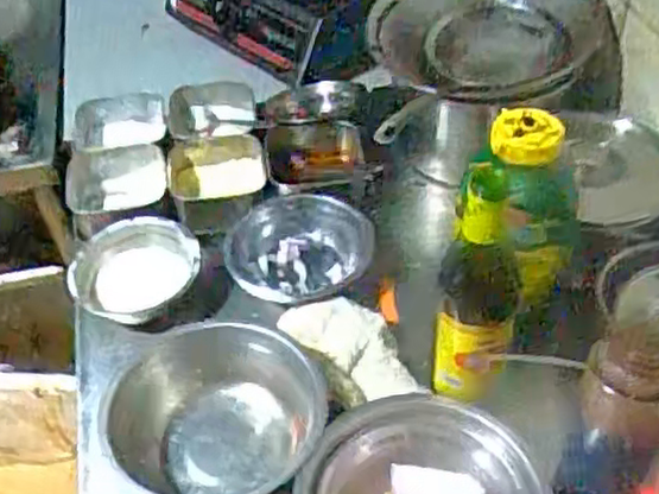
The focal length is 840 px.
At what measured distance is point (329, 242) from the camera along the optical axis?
0.900 metres

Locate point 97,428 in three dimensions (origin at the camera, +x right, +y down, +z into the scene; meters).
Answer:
(-0.202, 0.158, 0.723)

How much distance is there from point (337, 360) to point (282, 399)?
0.217 feet

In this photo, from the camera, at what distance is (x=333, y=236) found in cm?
89.9

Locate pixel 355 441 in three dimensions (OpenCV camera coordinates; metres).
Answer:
(0.022, 0.161, 0.697)

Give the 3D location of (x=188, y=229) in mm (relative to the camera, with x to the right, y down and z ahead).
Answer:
(-150, -18, 885)

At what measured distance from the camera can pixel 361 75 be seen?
1086 millimetres

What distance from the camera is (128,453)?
71.9 centimetres

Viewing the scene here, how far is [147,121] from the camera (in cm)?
108.9

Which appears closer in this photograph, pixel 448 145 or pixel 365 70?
pixel 448 145

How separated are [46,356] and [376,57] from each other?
3.013 feet

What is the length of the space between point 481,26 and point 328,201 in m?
0.287

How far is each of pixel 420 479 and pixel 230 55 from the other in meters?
0.798

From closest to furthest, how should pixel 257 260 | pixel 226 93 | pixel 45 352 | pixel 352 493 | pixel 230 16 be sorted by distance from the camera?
pixel 352 493 < pixel 257 260 < pixel 226 93 < pixel 230 16 < pixel 45 352

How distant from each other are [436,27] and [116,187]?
428 mm

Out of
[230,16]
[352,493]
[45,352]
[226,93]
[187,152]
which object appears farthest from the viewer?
[45,352]

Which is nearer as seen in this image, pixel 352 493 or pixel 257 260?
pixel 352 493

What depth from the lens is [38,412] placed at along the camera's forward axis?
163.9cm

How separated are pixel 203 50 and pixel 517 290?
0.768 metres

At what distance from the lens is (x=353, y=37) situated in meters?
1.082

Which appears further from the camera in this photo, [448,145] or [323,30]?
[323,30]

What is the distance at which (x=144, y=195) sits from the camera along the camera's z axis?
1.025 meters

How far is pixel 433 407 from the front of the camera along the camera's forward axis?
26.84 inches
